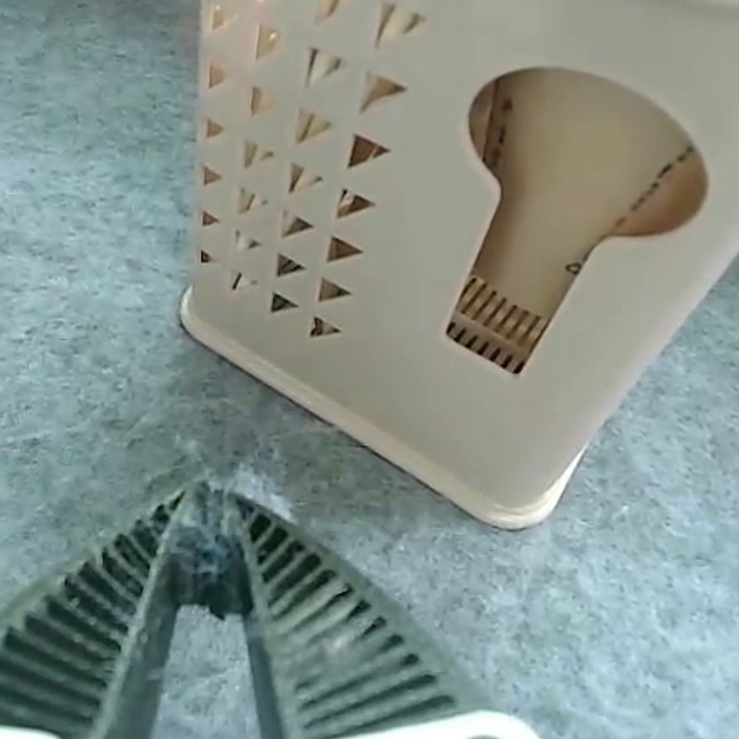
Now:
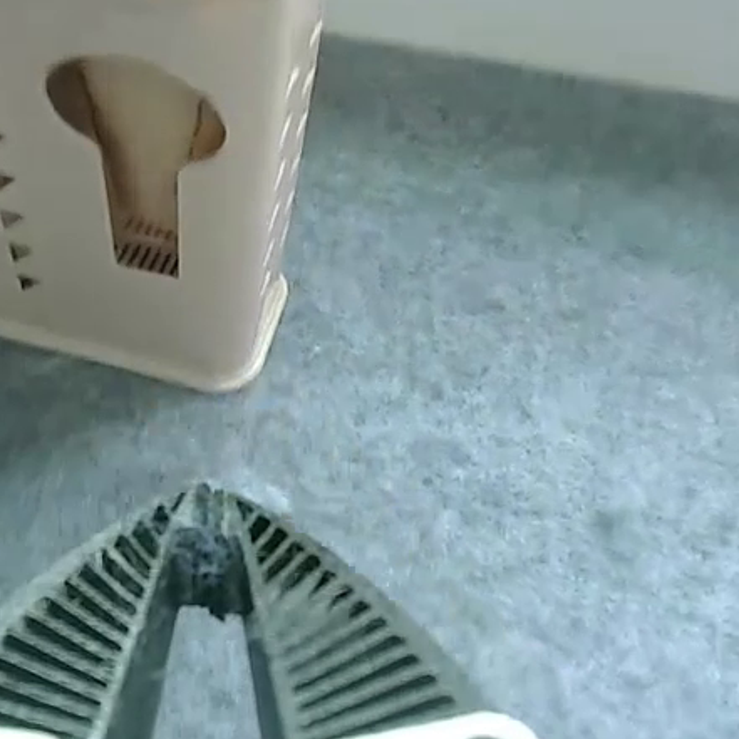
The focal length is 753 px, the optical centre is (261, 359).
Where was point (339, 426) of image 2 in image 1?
[640, 621]
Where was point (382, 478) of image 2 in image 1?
[691, 713]
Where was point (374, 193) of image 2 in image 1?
[711, 347]
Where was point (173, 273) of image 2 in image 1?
[508, 366]
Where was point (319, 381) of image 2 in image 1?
[620, 552]
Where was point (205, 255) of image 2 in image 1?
[571, 356]
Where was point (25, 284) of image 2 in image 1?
[318, 330]
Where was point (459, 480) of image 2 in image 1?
out of view
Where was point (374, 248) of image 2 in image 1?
[706, 411]
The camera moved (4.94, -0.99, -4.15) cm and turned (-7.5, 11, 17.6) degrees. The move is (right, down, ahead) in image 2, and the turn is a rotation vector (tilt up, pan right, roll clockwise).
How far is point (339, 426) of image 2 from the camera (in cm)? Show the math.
In image 1: (640, 621)
Lens distortion: small
Corrected for the turn = (640, 621) rotated by (7.5, -11, -17.6) degrees = (507, 409)
Shift in x = 507 - 339 = 168 px
Pixels from centre = 507 - 261 = 246 px
Depth = (focal length * move right - pixels from centre * move ahead) / shift = (753 * 4.94 - 246 * (-4.15)) / 168 = (3719.82 - (-1020.9)) / 168 = 4740.72 / 168 = 28.2 cm
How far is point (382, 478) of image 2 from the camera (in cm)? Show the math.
In image 1: (691, 713)
Lens distortion: small
Corrected for the turn = (691, 713) rotated by (7.5, -11, -17.6) degrees = (565, 469)
Shift in x = 565 - 382 = 183 px
Pixels from centre = 565 - 261 = 304 px
Depth = (focal length * move right - pixels from centre * move ahead) / shift = (753 * 4.94 - 304 * (-4.15)) / 183 = (3719.82 - (-1261.6)) / 183 = 4981.42 / 183 = 27.2 cm
